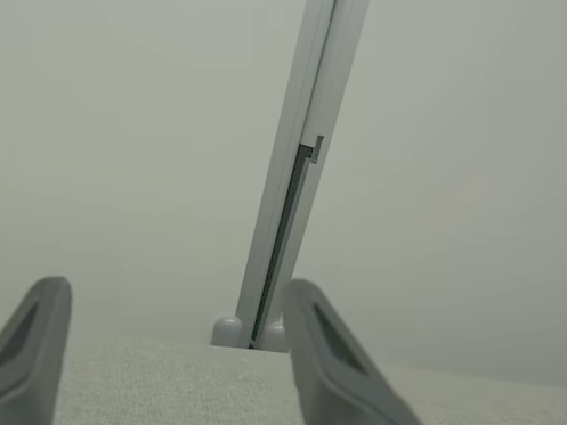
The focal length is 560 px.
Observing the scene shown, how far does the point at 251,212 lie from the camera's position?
29.37 inches

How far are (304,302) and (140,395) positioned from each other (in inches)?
11.99

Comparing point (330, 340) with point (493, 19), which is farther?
point (493, 19)

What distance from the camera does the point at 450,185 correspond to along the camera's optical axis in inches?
30.72

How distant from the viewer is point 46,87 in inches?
25.66

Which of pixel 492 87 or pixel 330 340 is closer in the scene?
pixel 330 340

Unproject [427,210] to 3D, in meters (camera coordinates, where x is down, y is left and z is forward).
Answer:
(-0.001, -0.186, 0.787)

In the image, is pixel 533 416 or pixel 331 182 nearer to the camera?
pixel 533 416

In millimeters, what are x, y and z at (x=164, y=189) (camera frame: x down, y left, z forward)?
(-29, 154, 716)

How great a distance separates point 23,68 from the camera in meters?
0.641

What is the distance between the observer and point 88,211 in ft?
2.319

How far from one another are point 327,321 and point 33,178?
0.676m

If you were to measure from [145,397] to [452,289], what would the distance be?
572 millimetres

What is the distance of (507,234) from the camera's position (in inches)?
32.15

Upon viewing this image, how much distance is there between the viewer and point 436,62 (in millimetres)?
727

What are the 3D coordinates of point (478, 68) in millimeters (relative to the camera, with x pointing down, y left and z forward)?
(-172, -231, 738)

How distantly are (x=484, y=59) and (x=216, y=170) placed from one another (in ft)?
1.145

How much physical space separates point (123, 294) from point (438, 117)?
469 millimetres

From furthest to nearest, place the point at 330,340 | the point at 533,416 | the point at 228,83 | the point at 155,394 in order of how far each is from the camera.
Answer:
1. the point at 228,83
2. the point at 533,416
3. the point at 155,394
4. the point at 330,340

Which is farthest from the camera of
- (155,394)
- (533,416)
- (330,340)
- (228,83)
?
(228,83)

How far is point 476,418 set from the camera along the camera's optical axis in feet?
1.437

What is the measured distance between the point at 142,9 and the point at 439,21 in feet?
1.144

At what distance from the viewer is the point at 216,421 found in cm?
35.4
